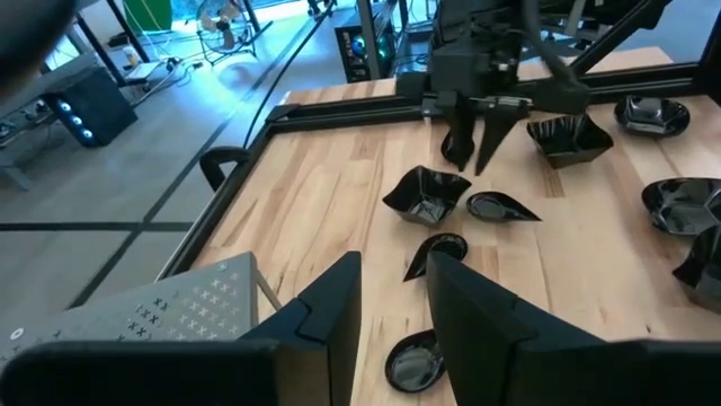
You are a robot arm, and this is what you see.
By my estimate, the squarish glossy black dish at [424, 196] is 0.48m from the camera.
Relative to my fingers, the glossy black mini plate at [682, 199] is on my right.
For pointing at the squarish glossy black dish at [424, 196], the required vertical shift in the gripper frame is down.
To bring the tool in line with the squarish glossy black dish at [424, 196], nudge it right.
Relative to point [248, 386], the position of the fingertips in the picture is higher.
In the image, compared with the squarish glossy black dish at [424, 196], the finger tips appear lower.
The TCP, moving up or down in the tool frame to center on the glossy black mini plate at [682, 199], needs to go 0.07m down.
